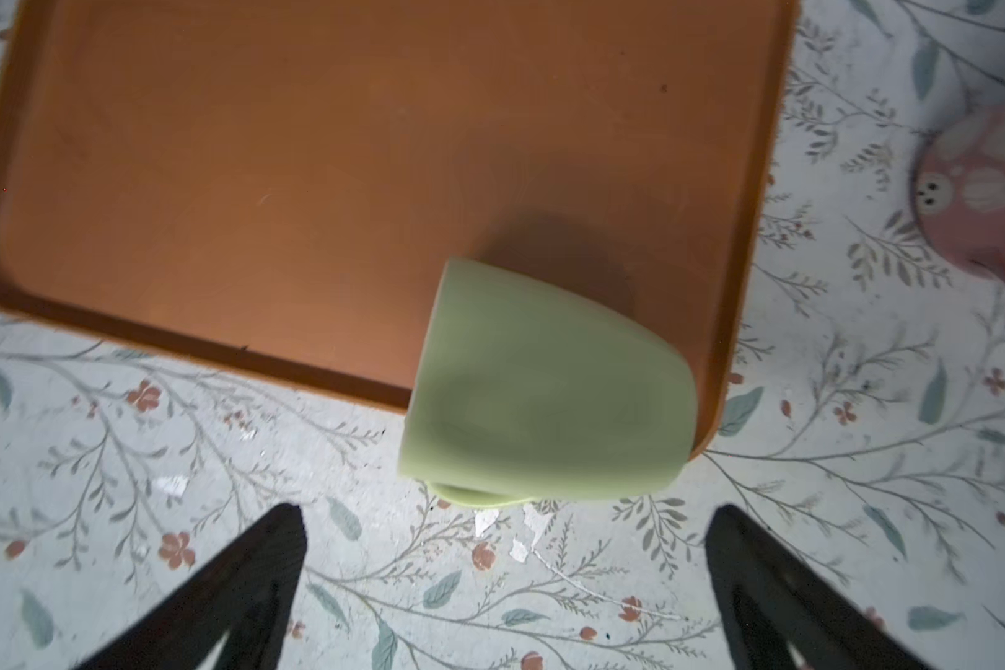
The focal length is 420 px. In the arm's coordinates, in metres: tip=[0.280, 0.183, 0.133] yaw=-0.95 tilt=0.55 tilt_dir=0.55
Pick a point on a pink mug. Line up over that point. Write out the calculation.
Pink mug: pixel (997, 203)
Spot straight below the gripper: (506, 461)
Offset right in the image ~ 0.222 m
Offset up in the image ~ 0.098 m
Image right, in the arm's axes = (cos(yaw), sin(yaw)) = (cos(-0.95), sin(-0.95)) = (0.582, -0.813)
Image up, in the arm's axes = (-sin(yaw), cos(yaw)) = (0.813, 0.582)
Move = offset right * image right + offset up * image up = 0.222 * (0.582, -0.813) + 0.098 * (0.813, 0.582) = (0.209, -0.123) m
New position = tip + move = (0.280, 0.183) + (0.209, -0.123) = (0.489, 0.060) m
Distance to move = sqrt(0.209**2 + (-0.123)**2) = 0.243 m
Lined up before moving (within 0.02 m)? 0.243 >= 0.02, so no
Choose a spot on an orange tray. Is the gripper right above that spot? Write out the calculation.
Orange tray: pixel (290, 110)
Spot straight below the gripper: (506, 461)
Offset right in the image ~ -0.112 m
Offset up in the image ~ 0.148 m
Image right, in the arm's axes = (cos(yaw), sin(yaw)) = (cos(-0.95), sin(-0.95)) = (0.582, -0.813)
Image up, in the arm's axes = (-sin(yaw), cos(yaw)) = (0.813, 0.582)
Move = offset right * image right + offset up * image up = -0.112 * (0.582, -0.813) + 0.148 * (0.813, 0.582) = (0.055, 0.177) m
New position = tip + move = (0.280, 0.183) + (0.055, 0.177) = (0.335, 0.360) m
Distance to move = sqrt(0.055**2 + 0.177**2) = 0.185 m
Lined up (within 0.02 m)? 0.185 >= 0.02, so no
